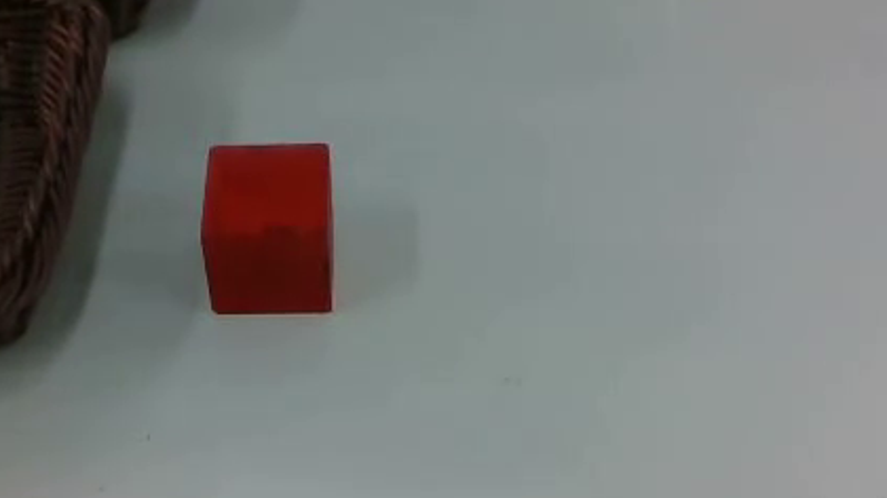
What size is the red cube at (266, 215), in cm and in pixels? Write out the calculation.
Real size ≈ 6.6 cm
Opposite edges: (265, 145), (268, 312)
Size in pixels = √((268 - 265)² + (312 - 145)²) = 167 px
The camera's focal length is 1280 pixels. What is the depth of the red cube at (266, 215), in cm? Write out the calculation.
Distance = focal length · real size / size in pixels = 1280 · 6.6 / 167 = 50.6 cm
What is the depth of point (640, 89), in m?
0.601
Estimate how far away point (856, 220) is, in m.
0.541
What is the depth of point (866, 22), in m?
0.627
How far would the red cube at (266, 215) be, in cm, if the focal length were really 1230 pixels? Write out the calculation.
Distance = focal length · real size / size in pixels = 1230 · 6.6 / 167 = 48.6 cm
